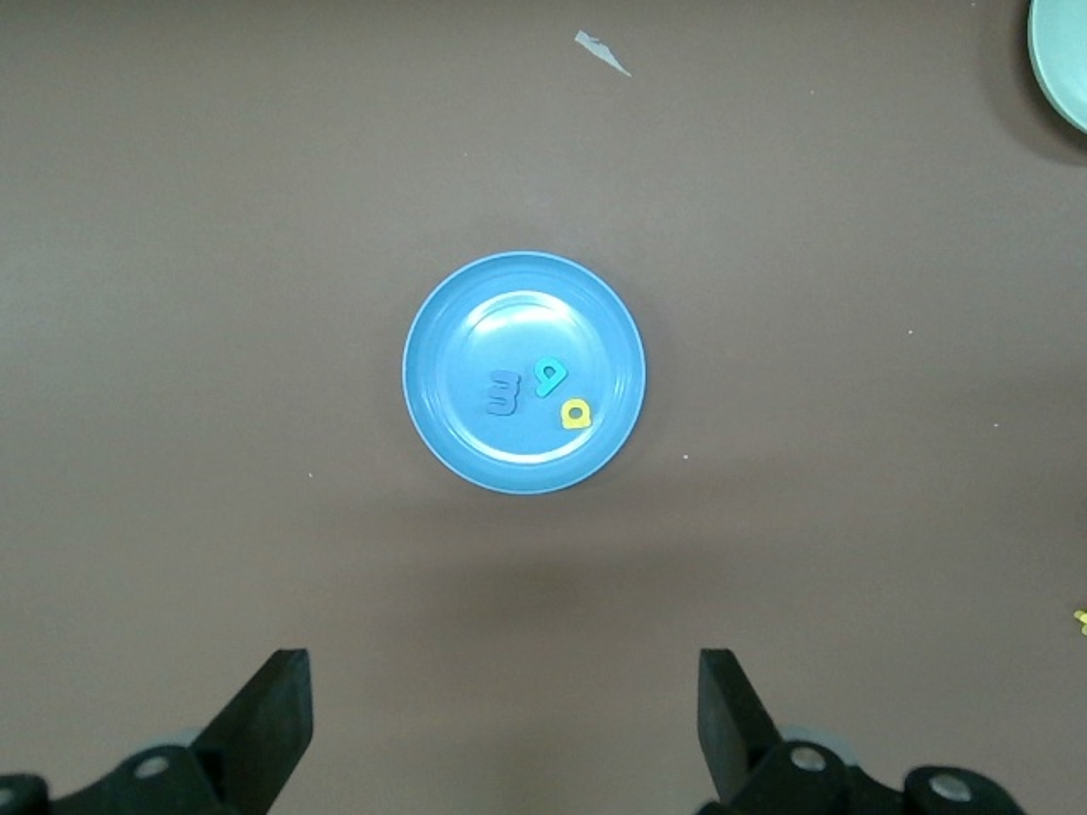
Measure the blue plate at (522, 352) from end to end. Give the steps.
Real size ~ 19.6 cm
Edge pixels: (523, 252), (523, 493)
Size in the image = 493 - 252 = 241 px
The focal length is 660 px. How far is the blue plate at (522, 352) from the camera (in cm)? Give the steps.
Depth = focal length * real size / size in the image = 660 * 19.6 / 241 = 53.7 cm
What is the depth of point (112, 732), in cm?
60.6
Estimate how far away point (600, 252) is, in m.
0.545
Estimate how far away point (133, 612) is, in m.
0.592
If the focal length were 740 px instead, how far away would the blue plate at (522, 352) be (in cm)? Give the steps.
Depth = focal length * real size / size in the image = 740 * 19.6 / 241 = 60.2 cm
